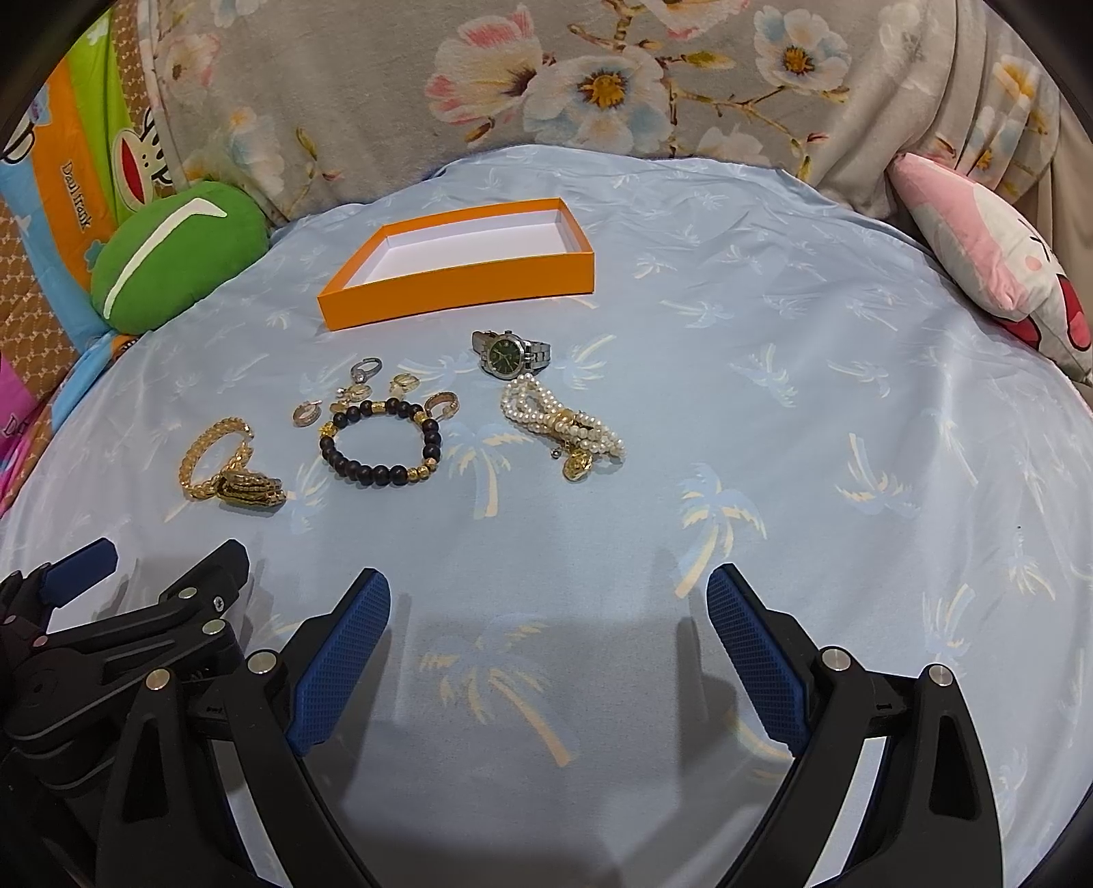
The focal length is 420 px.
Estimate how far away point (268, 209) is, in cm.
54.1
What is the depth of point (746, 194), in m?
0.430
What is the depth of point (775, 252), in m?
0.344
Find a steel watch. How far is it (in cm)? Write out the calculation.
Location: (509, 354)
Endpoints: (477, 355), (550, 355)
Apparent span = 550 - 477 = 73 px
True span ≈ 4.0 cm
Distance = focal length · true span / apparent span = 420 · 4.0 / 73 = 23.0 cm
